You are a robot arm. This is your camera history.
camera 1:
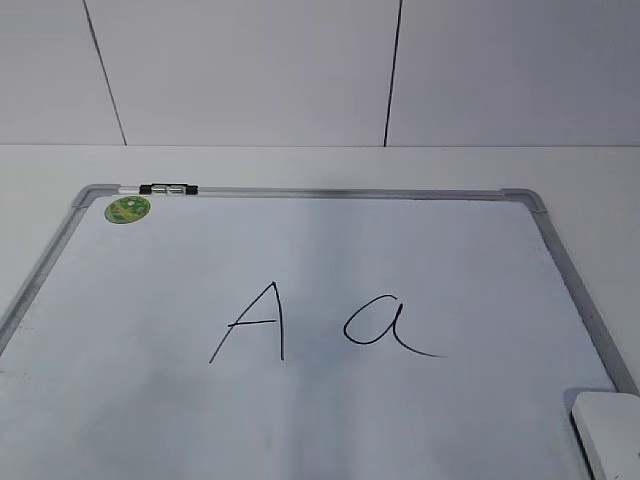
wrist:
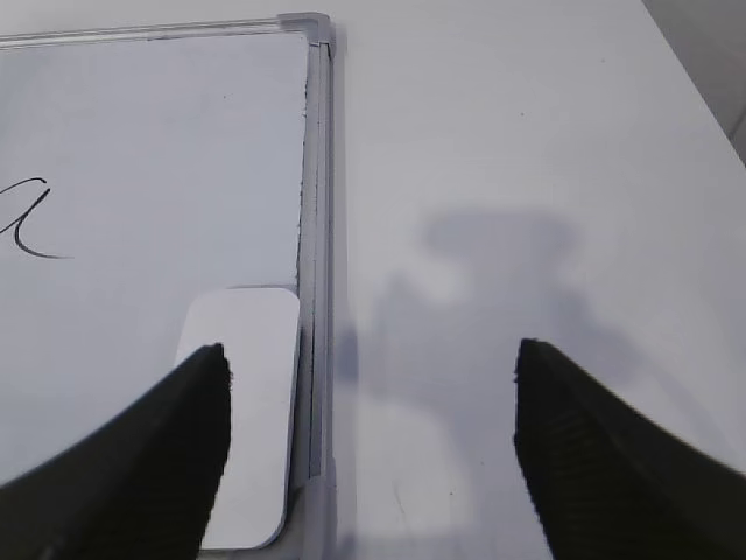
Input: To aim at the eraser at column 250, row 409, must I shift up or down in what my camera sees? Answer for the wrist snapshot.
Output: Down.
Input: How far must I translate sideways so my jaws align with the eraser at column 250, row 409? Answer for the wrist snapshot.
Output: 5.5 centimeters to the left.
